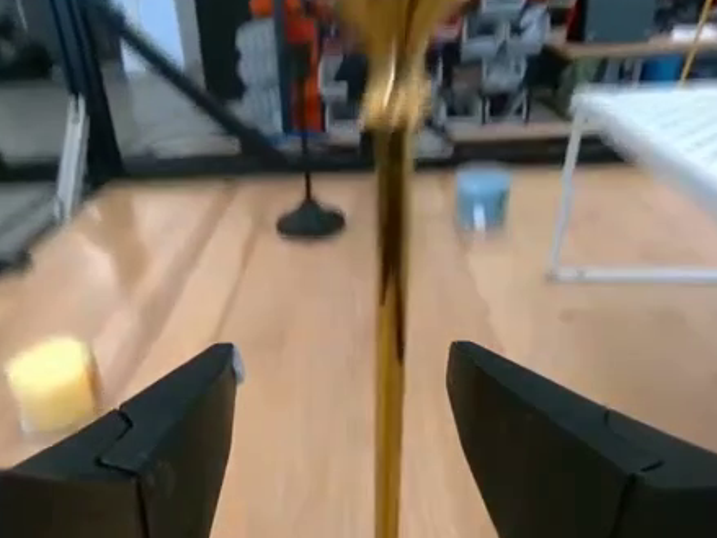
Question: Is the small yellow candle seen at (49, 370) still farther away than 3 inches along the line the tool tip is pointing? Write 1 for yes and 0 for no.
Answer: 1

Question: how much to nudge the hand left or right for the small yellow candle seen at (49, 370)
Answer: Left 14.8 centimeters

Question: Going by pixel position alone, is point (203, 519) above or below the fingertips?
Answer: Below

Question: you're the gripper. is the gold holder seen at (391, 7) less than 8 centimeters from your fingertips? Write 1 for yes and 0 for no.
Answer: 1

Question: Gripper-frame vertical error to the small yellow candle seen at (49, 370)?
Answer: Down 10.0 centimeters

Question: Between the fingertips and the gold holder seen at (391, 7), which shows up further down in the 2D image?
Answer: The fingertips

